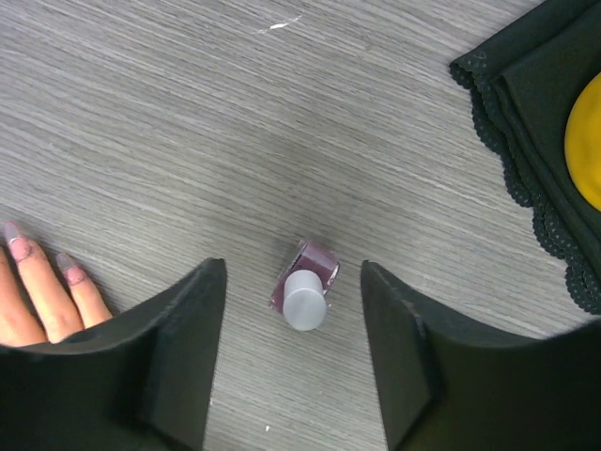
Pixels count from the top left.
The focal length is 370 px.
<question>Give me the range from the camera to point (176,274).
[A] 9.5 centimetres
[B] 4.6 centimetres
[C] 19.7 centimetres</question>
<answer>[C]</answer>
<question>the depth at point (551,81)?
[A] 17.2 centimetres
[B] 36.5 centimetres
[C] 25.1 centimetres</question>
<answer>[A]</answer>
<question>hey which is further back, point (517,361) or point (391,179)
[A] point (391,179)
[B] point (517,361)</question>
<answer>[A]</answer>
<question>What's the camera's distance to point (239,90)?
[A] 18.8 centimetres
[B] 8.7 centimetres
[C] 4.1 centimetres</question>
<answer>[A]</answer>
<question>Camera distance of point (195,161)?
[A] 36.5 centimetres
[B] 69.7 centimetres
[C] 19.1 centimetres
[D] 133.1 centimetres</question>
<answer>[C]</answer>
<question>Given 50 centimetres, is point (0,222) nearer the camera than that?
[A] No
[B] Yes</question>
<answer>[B]</answer>
